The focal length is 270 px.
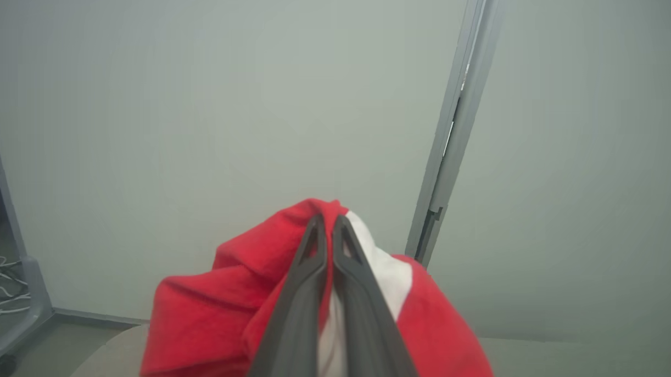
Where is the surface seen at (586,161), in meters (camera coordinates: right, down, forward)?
(0.561, -0.062, 0.590)

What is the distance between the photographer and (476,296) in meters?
0.70

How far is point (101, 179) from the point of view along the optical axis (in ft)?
1.92

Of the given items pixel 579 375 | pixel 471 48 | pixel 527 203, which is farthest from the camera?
pixel 527 203

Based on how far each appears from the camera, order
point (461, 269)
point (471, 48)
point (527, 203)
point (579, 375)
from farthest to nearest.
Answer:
point (461, 269) → point (527, 203) → point (471, 48) → point (579, 375)

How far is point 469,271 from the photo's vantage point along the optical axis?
0.68 meters

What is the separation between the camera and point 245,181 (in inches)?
23.30

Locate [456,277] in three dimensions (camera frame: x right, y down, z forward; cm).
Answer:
(31.4, 23.1, 68.6)

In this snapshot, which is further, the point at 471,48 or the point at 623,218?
the point at 623,218

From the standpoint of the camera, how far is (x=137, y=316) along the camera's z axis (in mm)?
706

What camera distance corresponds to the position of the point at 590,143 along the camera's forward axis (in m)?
0.58

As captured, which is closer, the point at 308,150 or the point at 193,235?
the point at 308,150

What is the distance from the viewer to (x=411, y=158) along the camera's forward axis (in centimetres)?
58.1

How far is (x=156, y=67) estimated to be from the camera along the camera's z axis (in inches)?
20.51

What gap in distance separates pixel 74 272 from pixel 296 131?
0.70m

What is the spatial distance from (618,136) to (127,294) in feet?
4.09

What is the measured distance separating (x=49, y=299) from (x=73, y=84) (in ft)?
1.99

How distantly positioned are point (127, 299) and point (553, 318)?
1.18m

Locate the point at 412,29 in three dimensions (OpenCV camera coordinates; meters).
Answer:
(0.140, -0.293, 0.507)

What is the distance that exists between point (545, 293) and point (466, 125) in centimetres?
52.4

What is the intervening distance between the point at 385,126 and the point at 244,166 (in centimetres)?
30.9

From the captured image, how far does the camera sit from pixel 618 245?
0.65 m

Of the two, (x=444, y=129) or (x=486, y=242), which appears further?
(x=486, y=242)
